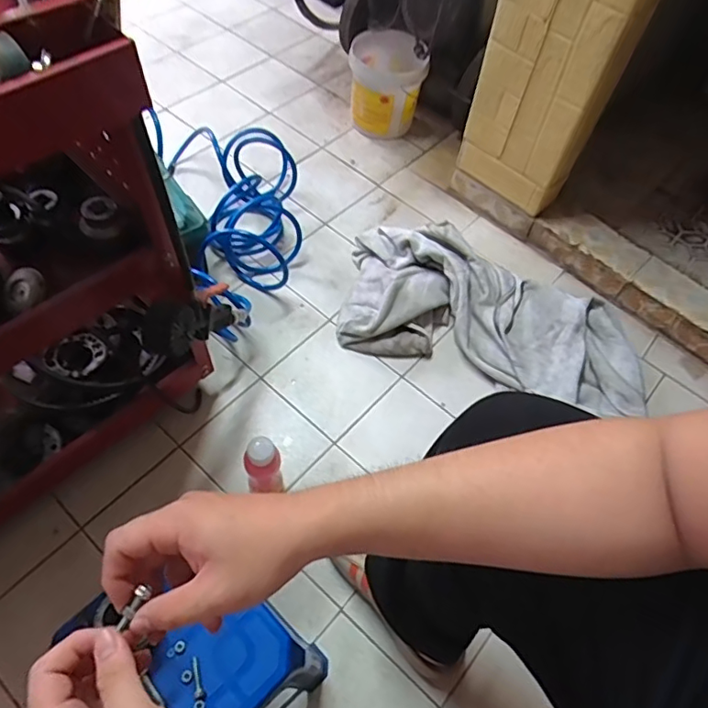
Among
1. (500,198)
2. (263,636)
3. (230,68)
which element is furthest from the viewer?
(230,68)

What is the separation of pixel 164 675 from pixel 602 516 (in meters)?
0.507

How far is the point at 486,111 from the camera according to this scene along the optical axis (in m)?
1.240

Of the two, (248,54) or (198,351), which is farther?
(248,54)

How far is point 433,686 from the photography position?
2.737 feet

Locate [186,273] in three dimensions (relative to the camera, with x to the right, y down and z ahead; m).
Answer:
(-0.231, -0.111, 0.754)

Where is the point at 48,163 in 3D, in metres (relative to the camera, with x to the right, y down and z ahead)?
(-0.470, -0.292, 0.839)

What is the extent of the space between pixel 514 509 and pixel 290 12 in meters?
1.966

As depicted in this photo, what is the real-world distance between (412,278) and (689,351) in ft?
2.126

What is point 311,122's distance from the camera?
1582 mm

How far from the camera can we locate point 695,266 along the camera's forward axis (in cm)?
134.2

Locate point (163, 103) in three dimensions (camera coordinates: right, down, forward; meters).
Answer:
(-0.547, -0.721, 1.572)

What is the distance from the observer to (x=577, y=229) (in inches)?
52.03

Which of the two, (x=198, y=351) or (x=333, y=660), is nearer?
(x=333, y=660)

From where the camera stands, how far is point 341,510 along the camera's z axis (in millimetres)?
356

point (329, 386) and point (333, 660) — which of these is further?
point (329, 386)

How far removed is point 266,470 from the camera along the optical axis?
0.855 m

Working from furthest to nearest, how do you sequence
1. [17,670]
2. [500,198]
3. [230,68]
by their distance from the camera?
[230,68] → [500,198] → [17,670]

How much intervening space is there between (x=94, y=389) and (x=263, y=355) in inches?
13.39

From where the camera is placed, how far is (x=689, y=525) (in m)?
0.325

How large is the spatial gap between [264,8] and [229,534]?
6.615 ft

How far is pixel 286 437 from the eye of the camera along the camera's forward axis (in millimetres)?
1034

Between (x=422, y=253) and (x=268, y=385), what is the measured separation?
1.461 feet
